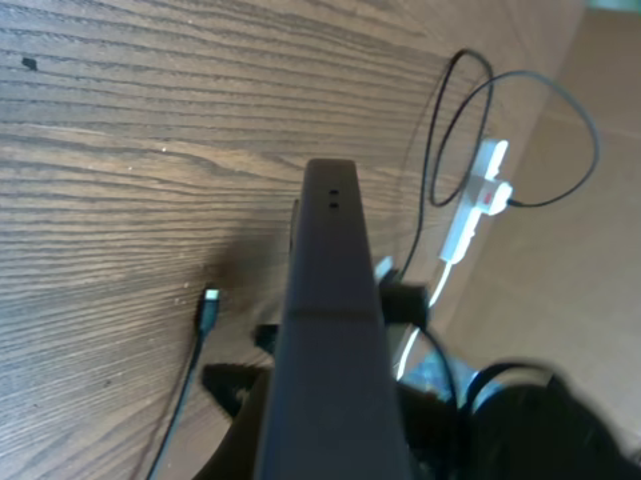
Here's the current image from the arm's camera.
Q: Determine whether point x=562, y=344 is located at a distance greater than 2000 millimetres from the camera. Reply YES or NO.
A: NO
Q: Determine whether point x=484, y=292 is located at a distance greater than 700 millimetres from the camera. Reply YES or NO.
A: YES
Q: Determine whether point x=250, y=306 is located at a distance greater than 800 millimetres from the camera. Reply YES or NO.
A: NO
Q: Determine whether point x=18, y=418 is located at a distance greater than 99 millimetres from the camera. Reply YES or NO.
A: YES
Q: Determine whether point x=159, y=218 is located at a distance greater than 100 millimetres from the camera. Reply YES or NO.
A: YES
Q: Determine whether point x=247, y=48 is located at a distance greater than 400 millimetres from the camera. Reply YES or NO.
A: NO
